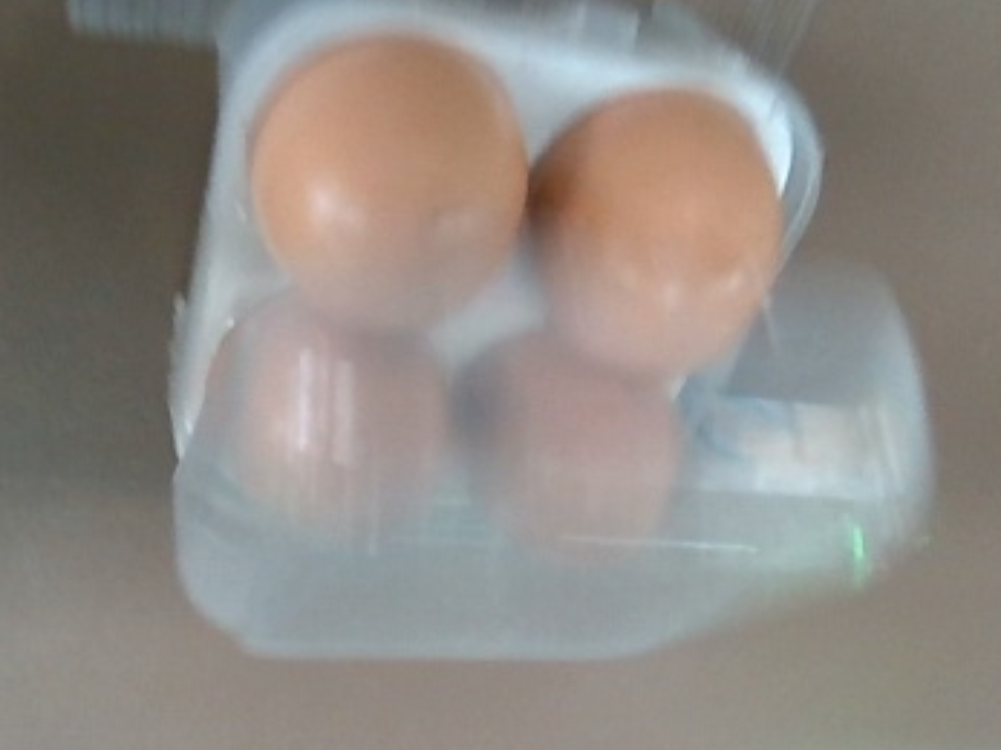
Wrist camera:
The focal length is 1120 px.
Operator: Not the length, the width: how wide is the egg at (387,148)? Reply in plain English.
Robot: Somewhere near 0.04 meters.
